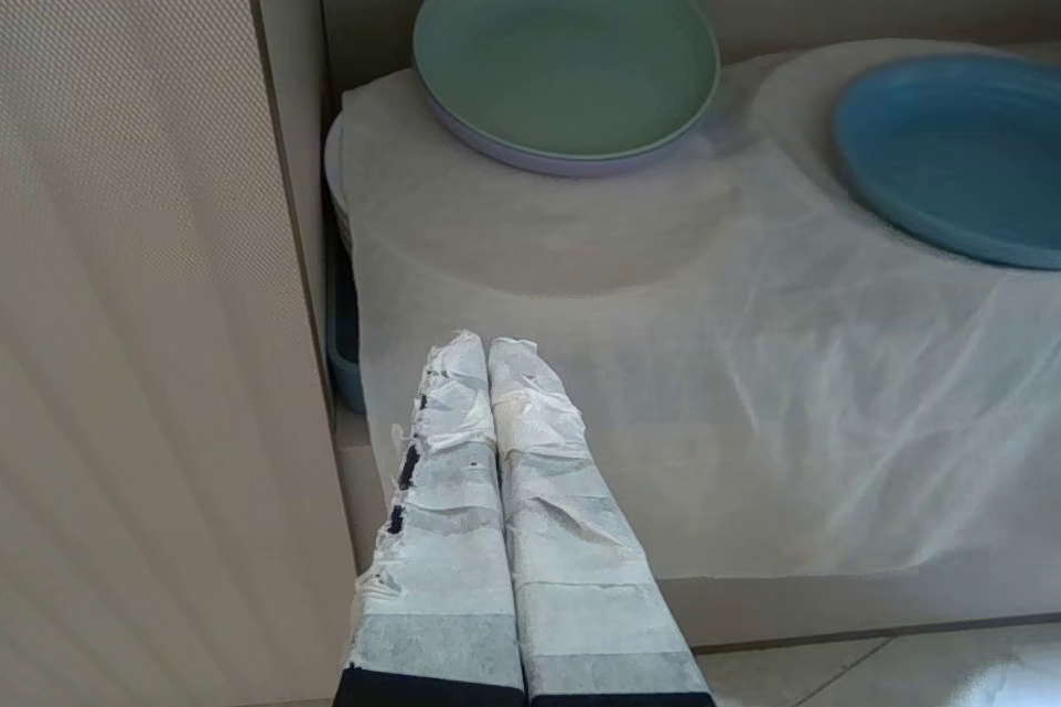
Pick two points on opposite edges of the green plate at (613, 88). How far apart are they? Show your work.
Actual span: about 18.6 cm
Edges: (425, 88), (716, 88)
Span in pixels = 716 - 425 = 291 px
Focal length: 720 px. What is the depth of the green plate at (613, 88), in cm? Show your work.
Depth = focal length * actual span / span in pixels = 720 * 18.6 / 291 = 46.0 cm
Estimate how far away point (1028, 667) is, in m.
0.725
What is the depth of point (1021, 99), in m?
0.469
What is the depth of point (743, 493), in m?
0.425
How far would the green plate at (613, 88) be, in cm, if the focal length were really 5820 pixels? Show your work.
Depth = focal length * actual span / span in pixels = 5820 * 18.6 / 291 = 372.0 cm
